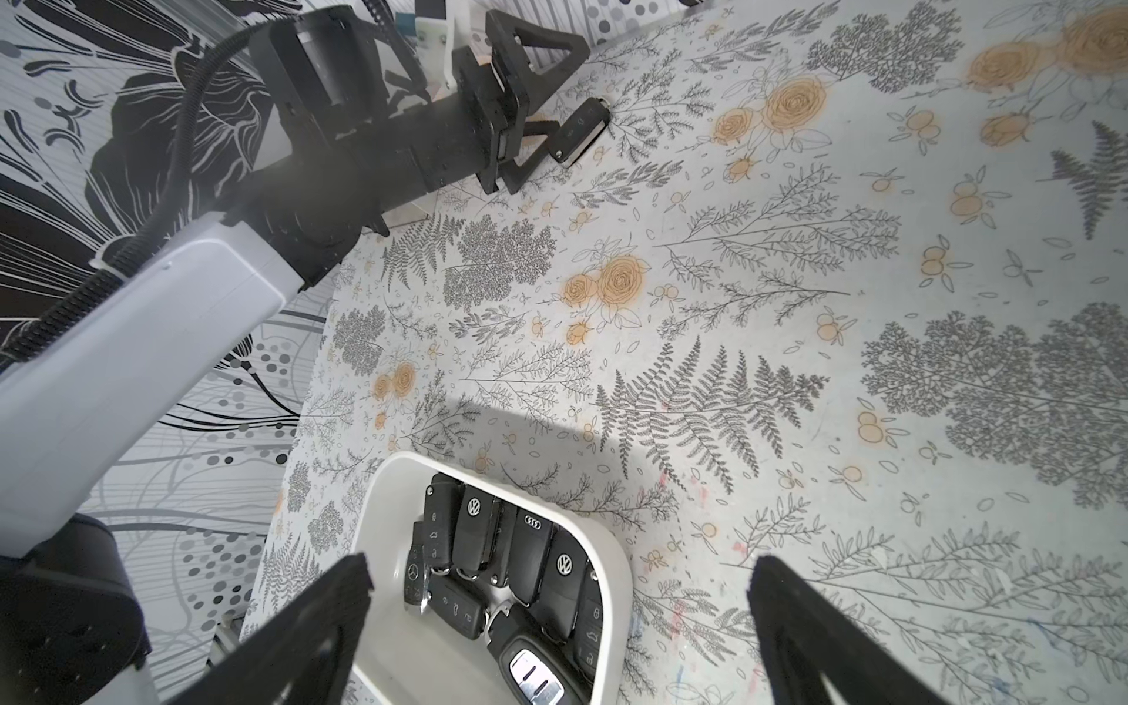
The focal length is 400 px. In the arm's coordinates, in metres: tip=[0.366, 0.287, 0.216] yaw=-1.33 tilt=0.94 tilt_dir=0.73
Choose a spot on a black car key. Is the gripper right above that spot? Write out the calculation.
Black car key: at (456, 600)
Going straight down, the gripper lands at: (726, 531)
Gap right in the picture ≈ -0.223 m
Gap up in the picture ≈ -0.061 m
Picture right, in the arm's axes = (cos(yaw), sin(yaw)) = (cos(-1.33), sin(-1.33)) = (0.238, -0.971)
Picture up, in the arm's axes = (-sin(yaw), cos(yaw)) = (0.971, 0.238)
Move = gap right · picture right + gap up · picture up = -0.223 · (0.238, -0.971) + (-0.061) · (0.971, 0.238) = (-0.112, 0.202) m
New position = tip + move = (0.366, 0.287) + (-0.112, 0.202) = (0.254, 0.489) m
Distance to move = √((-0.112)² + 0.202²) = 0.231 m
Lined up (within 0.02 m)? 0.231 ≥ 0.02, so no
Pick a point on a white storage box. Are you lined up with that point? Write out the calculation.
White storage box: at (417, 664)
Going straight down, the gripper lands at: (726, 531)
Gap right in the picture ≈ -0.262 m
Gap up in the picture ≈ -0.110 m
Picture right, in the arm's axes = (cos(yaw), sin(yaw)) = (cos(-1.33), sin(-1.33)) = (0.238, -0.971)
Picture up, in the arm's axes = (-sin(yaw), cos(yaw)) = (0.971, 0.238)
Move = gap right · picture right + gap up · picture up = -0.262 · (0.238, -0.971) + (-0.110) · (0.971, 0.238) = (-0.169, 0.228) m
New position = tip + move = (0.366, 0.287) + (-0.169, 0.228) = (0.197, 0.515) m
Distance to move = √((-0.169)² + 0.228²) = 0.284 m
Lined up (within 0.02 m)? 0.284 ≥ 0.02, so no
